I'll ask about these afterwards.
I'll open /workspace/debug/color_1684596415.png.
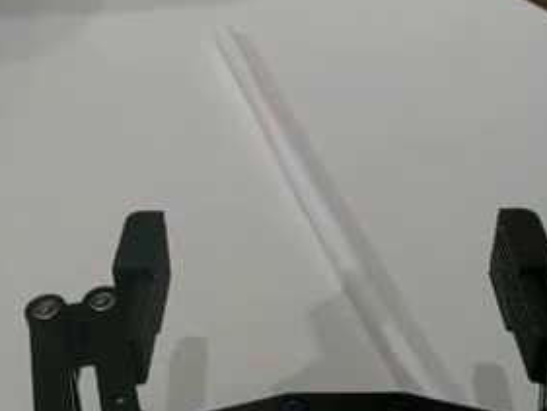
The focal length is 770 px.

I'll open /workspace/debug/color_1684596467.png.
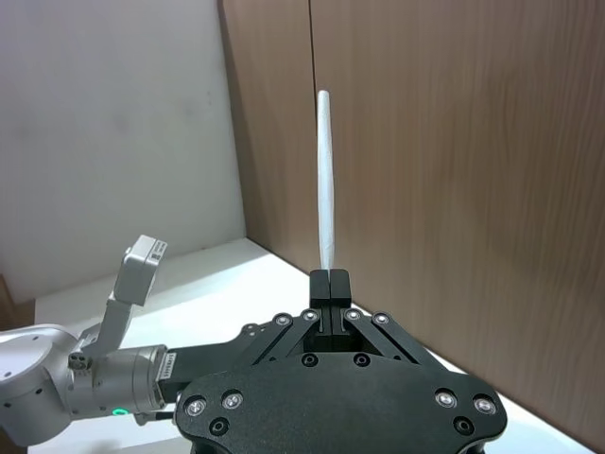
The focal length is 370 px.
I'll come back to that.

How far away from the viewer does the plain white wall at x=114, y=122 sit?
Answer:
approximately 78.2 centimeters
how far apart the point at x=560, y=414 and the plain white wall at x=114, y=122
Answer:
approximately 88.9 centimeters
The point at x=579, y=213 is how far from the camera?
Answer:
approximately 34.0 centimeters
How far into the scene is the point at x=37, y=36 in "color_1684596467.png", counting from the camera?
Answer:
approximately 67.5 centimeters
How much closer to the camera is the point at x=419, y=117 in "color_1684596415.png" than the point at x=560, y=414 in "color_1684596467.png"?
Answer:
12.3 centimeters
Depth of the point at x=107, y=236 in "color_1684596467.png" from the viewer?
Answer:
approximately 84.8 centimeters
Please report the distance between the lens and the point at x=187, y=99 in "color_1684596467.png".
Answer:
approximately 84.2 centimeters
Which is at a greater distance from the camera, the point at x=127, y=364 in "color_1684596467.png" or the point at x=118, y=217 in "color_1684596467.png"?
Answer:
the point at x=118, y=217 in "color_1684596467.png"
